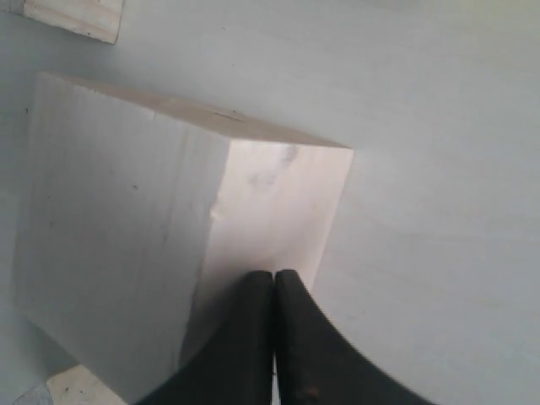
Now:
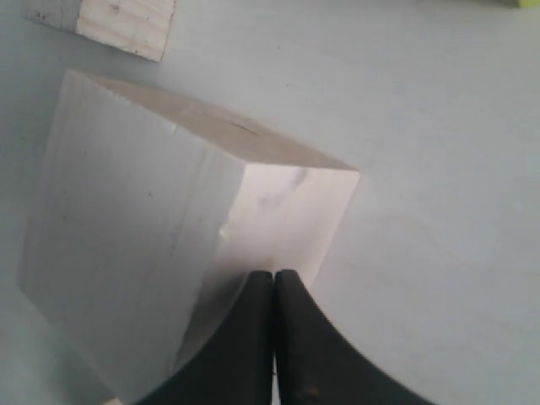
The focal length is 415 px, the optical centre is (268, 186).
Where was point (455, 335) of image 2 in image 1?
[382, 300]
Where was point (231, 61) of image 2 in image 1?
[181, 42]
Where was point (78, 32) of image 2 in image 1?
[26, 15]
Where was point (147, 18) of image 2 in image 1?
[98, 1]
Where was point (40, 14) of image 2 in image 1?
out of view
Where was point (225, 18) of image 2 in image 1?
[174, 0]
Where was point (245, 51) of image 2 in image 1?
[194, 33]
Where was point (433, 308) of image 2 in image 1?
[363, 276]
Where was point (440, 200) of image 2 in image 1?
[369, 174]
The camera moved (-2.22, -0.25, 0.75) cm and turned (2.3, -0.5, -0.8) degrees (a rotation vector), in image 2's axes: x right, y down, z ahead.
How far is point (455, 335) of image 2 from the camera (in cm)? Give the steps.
Match in image 1: (382, 300)
Lens distortion: small
Without the rotation = (382, 300) rotated by (-2.3, 0.5, 0.8) degrees = (386, 320)
Disparity in x = 386 − 455 = -69 px
Pixels from centre = 386 − 268 = 118 px
Depth = (focal length × move right − pixels from centre × move ahead) ÷ disparity = (415 × (-2.22) − 118 × 0.75) ÷ (-69) = (-921.3 − 88.5) ÷ (-69) = -1009.8 ÷ (-69) = 14.6 cm
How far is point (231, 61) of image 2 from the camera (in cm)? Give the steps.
Match in image 1: (181, 42)
Lens distortion: small
Without the rotation = (181, 42) rotated by (-2.3, 0.5, 0.8) degrees = (188, 60)
Disparity in x = 188 − 231 = -43 px
Pixels from centre = 188 − 268 = -80 px
Depth = (focal length × move right − pixels from centre × move ahead) ÷ disparity = (415 × (-2.22) − (-80) × 0.75) ÷ (-43) = (-921.3 − (-60)) ÷ (-43) = -861.3 ÷ (-43) = 20.0 cm
